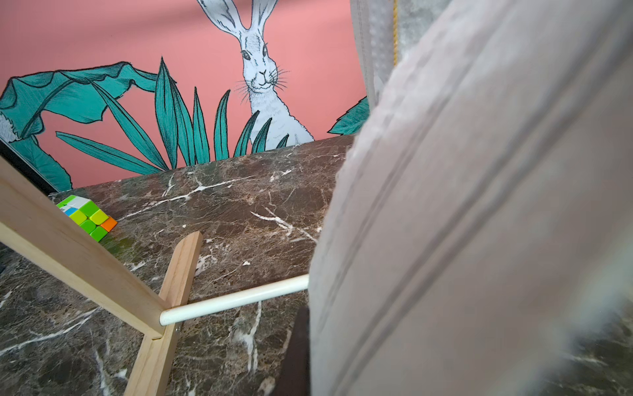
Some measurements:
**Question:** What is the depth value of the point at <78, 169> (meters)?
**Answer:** ~0.481 meters

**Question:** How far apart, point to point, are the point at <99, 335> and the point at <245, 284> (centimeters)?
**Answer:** ~16.0 centimeters

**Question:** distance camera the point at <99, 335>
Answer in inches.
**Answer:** ~9.5 inches

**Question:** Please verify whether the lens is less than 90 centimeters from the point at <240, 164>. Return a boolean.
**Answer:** true

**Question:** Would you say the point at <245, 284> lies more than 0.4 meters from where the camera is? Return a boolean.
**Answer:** false

